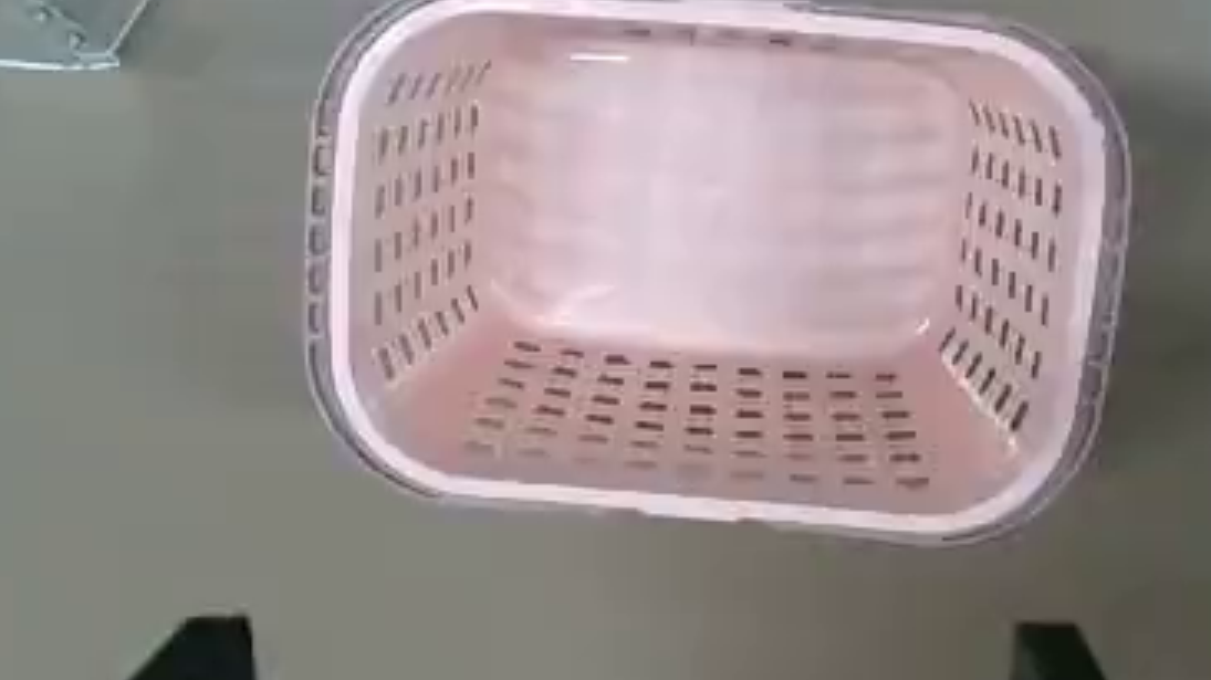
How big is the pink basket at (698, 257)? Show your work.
Real span ~ 29.6 cm
Opposite edges: (314, 225), (1114, 294)
Apparent span = sqrt((1114 - 314)**2 + (294 - 225)**2) = 803 px
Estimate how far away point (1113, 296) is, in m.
0.477
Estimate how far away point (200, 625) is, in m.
0.137
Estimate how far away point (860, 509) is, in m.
0.498
